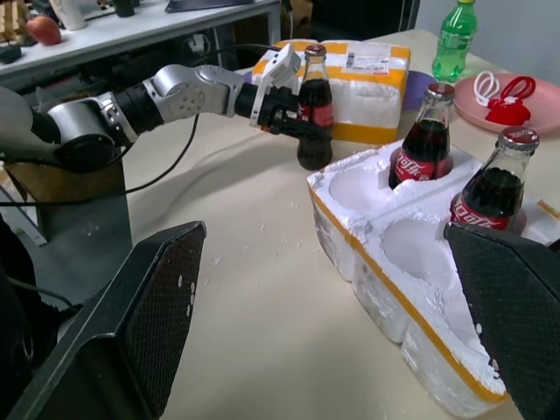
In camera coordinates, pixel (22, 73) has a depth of 104 centimeters.
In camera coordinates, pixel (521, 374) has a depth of 7 centimeters.
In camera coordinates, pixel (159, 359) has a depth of 7 centimeters.
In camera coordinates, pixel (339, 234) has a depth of 34 centimeters.
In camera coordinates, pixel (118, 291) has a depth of 6 centimeters.
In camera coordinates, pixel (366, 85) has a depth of 50 centimeters.
